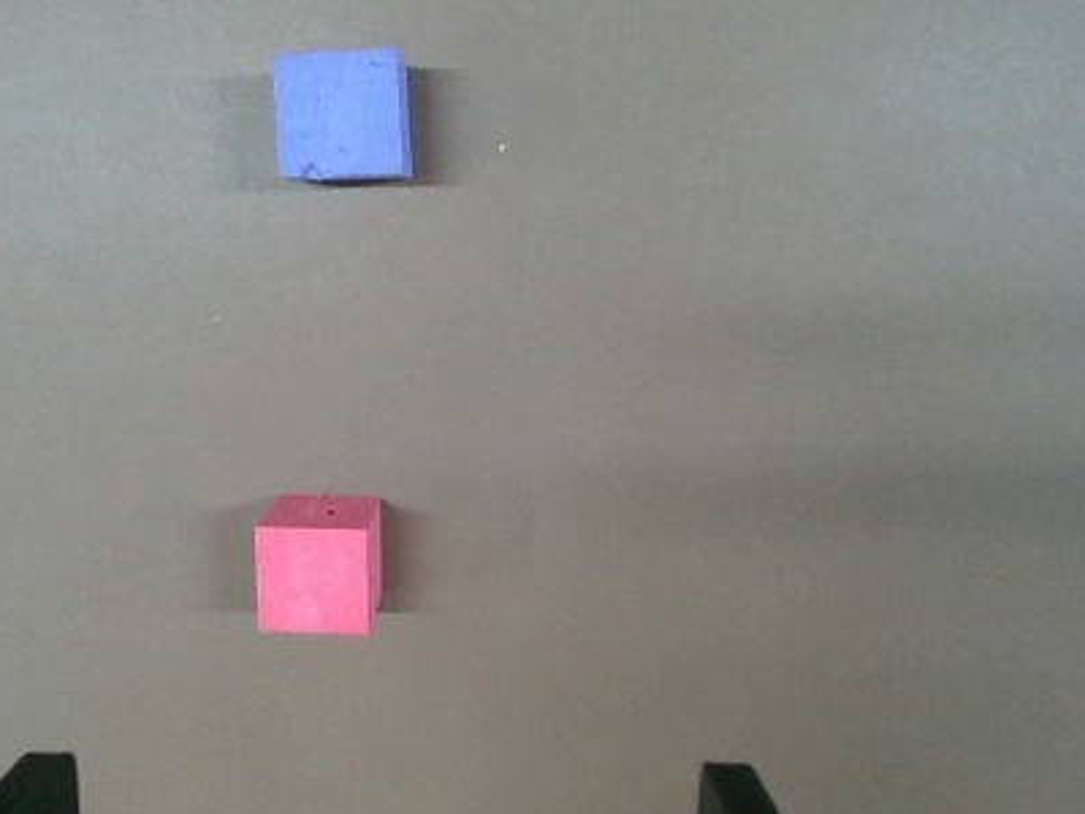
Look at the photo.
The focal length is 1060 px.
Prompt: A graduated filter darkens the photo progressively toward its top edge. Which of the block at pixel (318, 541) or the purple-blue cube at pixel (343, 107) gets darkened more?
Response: the purple-blue cube

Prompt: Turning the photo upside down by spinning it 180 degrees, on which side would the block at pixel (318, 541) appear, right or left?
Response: right

